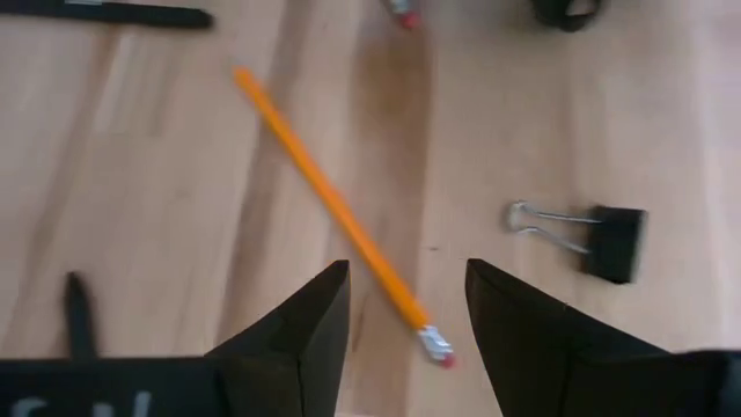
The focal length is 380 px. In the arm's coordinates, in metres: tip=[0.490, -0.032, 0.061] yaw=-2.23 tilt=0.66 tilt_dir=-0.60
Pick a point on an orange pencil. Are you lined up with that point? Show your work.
Orange pencil: at (438, 348)
Where the gripper would land if it went straight down: (406, 290)
Gap right in the picture ≈ 0.013 m
Gap up in the picture ≈ -0.024 m
Picture right, in the arm's axes = (cos(yaw), sin(yaw)) = (cos(-2.23), sin(-2.23)) = (-0.612, -0.790)
Picture up, in the arm's axes = (-sin(yaw), cos(yaw)) = (0.790, -0.612)
Move = gap right * picture right + gap up * picture up = 0.013 * (-0.612, -0.790) + (-0.024) * (0.790, -0.612) = (-0.027, 0.004) m
New position = tip + move = (0.490, -0.032) + (-0.027, 0.004) = (0.463, -0.028) m
Length of the move = sqrt((-0.027)^2 + 0.004^2) = 0.027 m
Lined up (within 0.02 m)? 0.027 >= 0.02, so no
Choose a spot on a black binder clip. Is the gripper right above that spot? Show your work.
Black binder clip: at (614, 224)
Where the gripper would land if it went straight down: (406, 290)
Gap right in the picture ≈ 0.092 m
Gap up in the picture ≈ 0.028 m
Picture right, in the arm's axes = (cos(yaw), sin(yaw)) = (cos(-2.23), sin(-2.23)) = (-0.612, -0.790)
Picture up, in the arm's axes = (-sin(yaw), cos(yaw)) = (0.790, -0.612)
Move = gap right * picture right + gap up * picture up = 0.092 * (-0.612, -0.790) + 0.028 * (0.790, -0.612) = (-0.034, -0.090) m
New position = tip + move = (0.490, -0.032) + (-0.034, -0.090) = (0.456, -0.122) m
Length of the move = sqrt((-0.034)^2 + (-0.090)^2) = 0.096 m
Lined up (within 0.02 m)? 0.096 >= 0.02, so no
